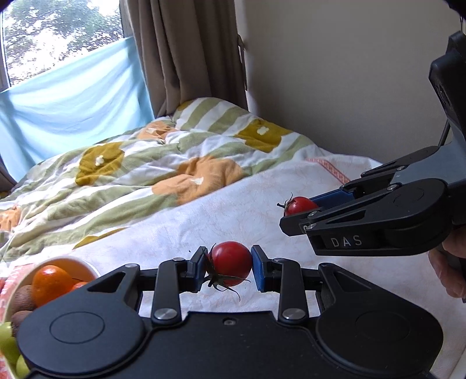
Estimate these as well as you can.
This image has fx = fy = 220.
Seen from the camera, which is farther off, the tomato @ (230, 258) or the bowl @ (81, 271)?
The bowl.
Check whether the width of the tomato @ (230, 258) is under 0.013 meters.
No.
